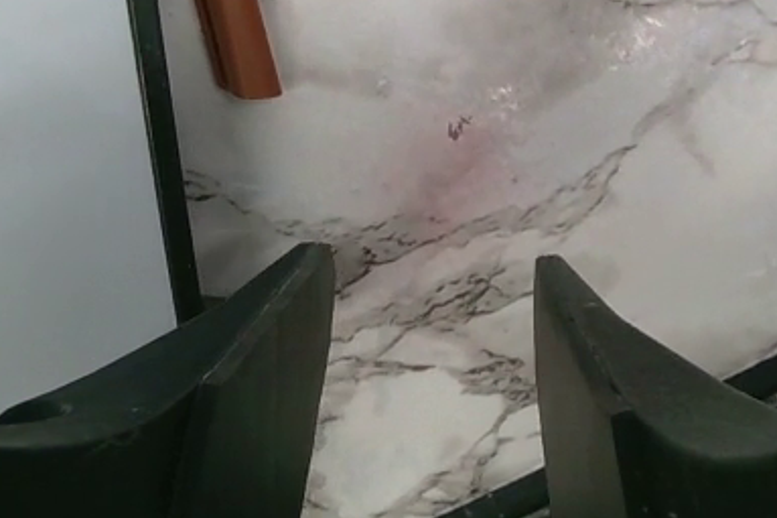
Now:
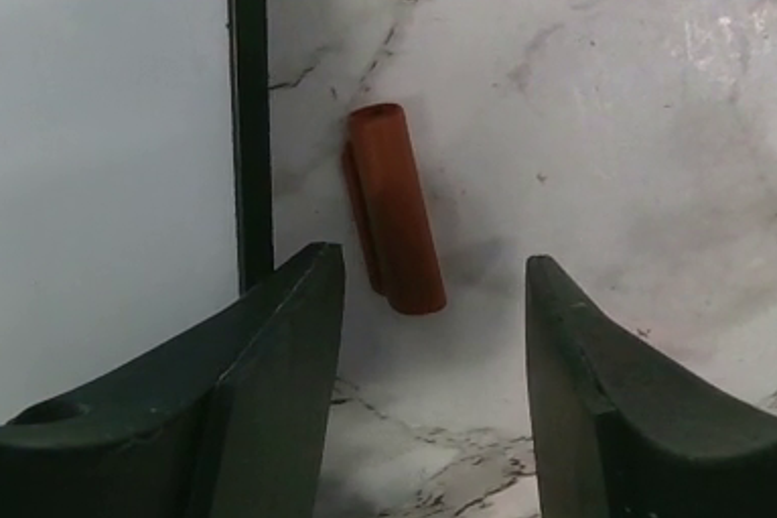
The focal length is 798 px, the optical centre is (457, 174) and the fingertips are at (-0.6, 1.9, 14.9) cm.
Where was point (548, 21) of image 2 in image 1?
out of view
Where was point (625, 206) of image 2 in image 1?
[436, 0]
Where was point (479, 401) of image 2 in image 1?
[330, 190]
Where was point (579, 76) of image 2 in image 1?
out of view
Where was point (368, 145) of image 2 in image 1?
out of view
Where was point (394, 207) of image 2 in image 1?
[234, 9]
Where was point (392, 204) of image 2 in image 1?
[232, 6]
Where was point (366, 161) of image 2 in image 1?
out of view
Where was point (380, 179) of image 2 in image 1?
out of view
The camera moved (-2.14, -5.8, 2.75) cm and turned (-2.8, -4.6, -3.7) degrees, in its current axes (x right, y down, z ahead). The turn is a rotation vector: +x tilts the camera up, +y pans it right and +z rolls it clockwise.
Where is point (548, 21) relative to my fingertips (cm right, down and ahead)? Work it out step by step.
Match in image 1: out of view, so can't triangulate
Estimated depth ≈ 15.1 cm
Right of the camera = (x − centre x) × depth ÷ focal length = (548 − 457) × 15.1 ÷ 798 = 1.7 cm
Down from the camera = (y − centre y) × depth ÷ focal length = (21 − 174) × 15.1 ÷ 798 = -2.9 cm
From the fingertips = (right, down, depth) − fingertips = (1.7, -2.9, 15.1) − (-0.6, 1.9, 14.9) = (2.3, -4.8, 0.2) cm
Between the fingers? no
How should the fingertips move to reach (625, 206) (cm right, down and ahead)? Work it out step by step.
Match in image 1: (436, 0)
Lens distortion: small
With the camera's turn undone = (436, 0) rotated by (2.8, 4.6, 3.7) degrees = (513, -41)
Parallax in y = -41 − 206 = -247 px
Pixels from centre = -41 − 174 = -215 px
Depth = (focal length × move down − pixels from centre × move ahead) ÷ parallax = (798 × (-5.8) − (-215) × 2.75) ÷ (-247) = (-4628.4 − (-591.25)) ÷ (-247) = -4037.15 ÷ (-247) = 16.3 cm
Right of the camera = (x − centre x) × depth ÷ focal length = (625 − 457) × 16.3 ÷ 798 = 3.4 cm
Down from the camera = (y − centre y) × depth ÷ focal length = (206 − 174) × 16.3 ÷ 798 = 0.7 cm
From the fingertips = (right, down, depth) − fingertips = (3.4, 0.7, 16.3) − (-0.6, 1.9, 14.9) = (4.0, -1.2, 1.4) cm
Between the fingers? no
